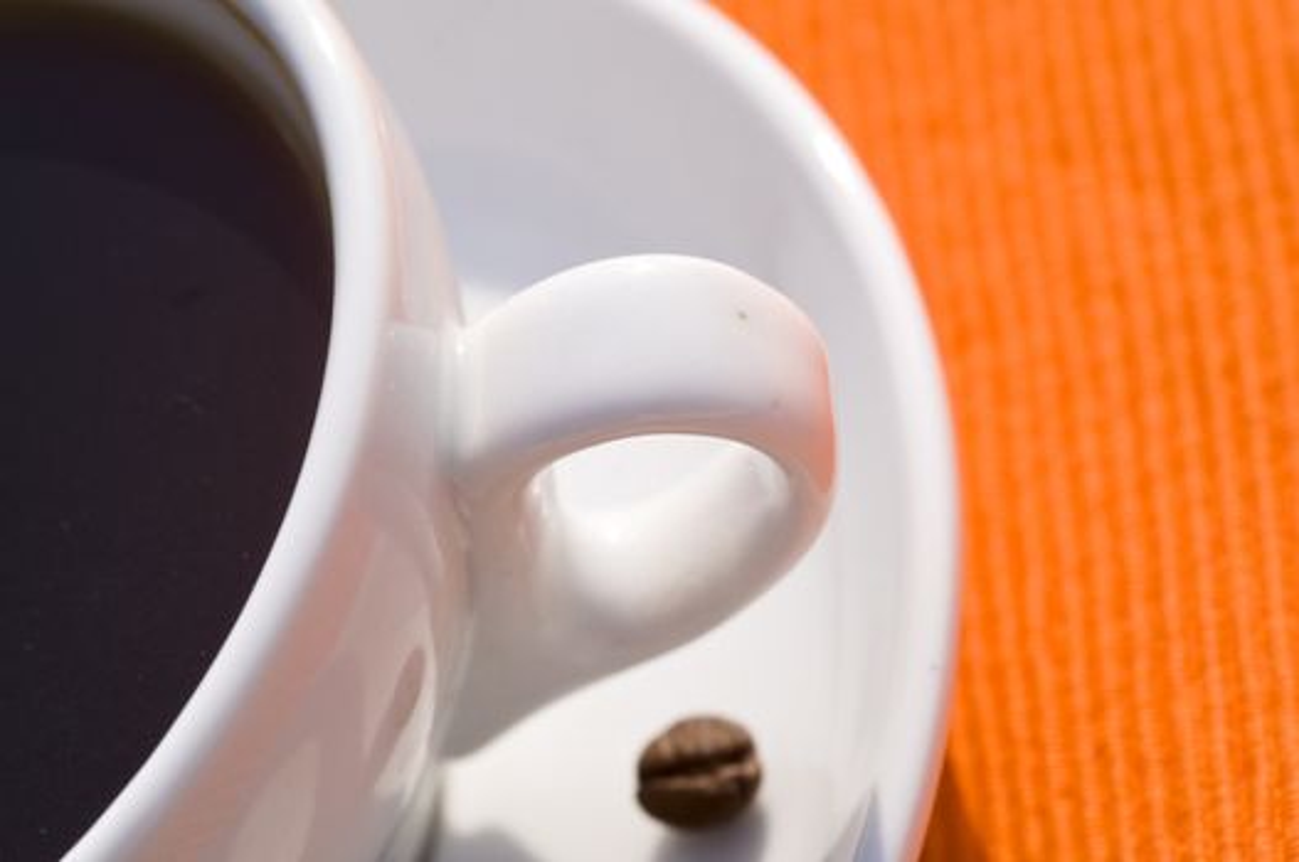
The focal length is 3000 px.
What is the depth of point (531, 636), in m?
0.225
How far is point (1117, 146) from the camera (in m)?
0.290
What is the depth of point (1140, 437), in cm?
27.4
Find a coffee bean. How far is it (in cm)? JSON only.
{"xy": [698, 774], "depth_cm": 22.4}
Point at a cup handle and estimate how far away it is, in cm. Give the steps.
Location: (664, 538)
Endpoints: (467, 749), (738, 272)
Apparent span = √((738 − 467)² + (749 − 272)²) = 549 px
Actual span ≈ 3.8 cm
Distance from the camera = focal length × actual span ÷ apparent span = 3000 × 3.8 ÷ 549 = 20.8 cm
